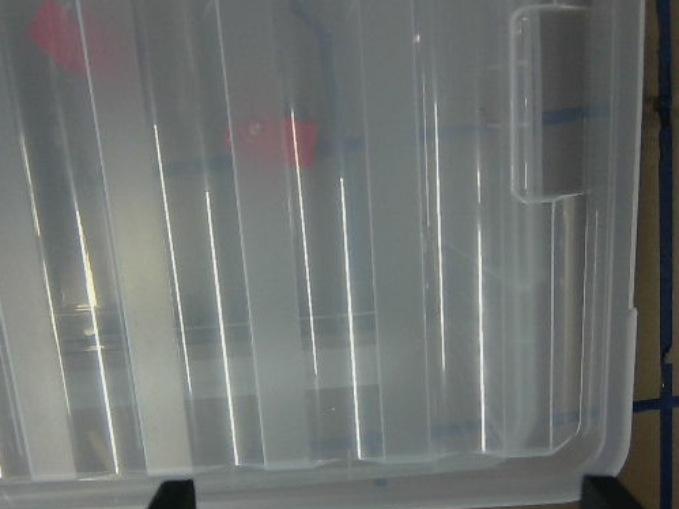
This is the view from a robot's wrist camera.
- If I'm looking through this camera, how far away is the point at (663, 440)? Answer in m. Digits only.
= 0.511
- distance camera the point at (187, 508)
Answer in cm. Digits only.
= 13.6
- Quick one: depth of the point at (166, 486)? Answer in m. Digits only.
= 0.141
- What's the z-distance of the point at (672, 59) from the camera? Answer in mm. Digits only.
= 448
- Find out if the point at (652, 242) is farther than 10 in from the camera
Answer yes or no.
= Yes
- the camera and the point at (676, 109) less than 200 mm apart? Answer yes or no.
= No
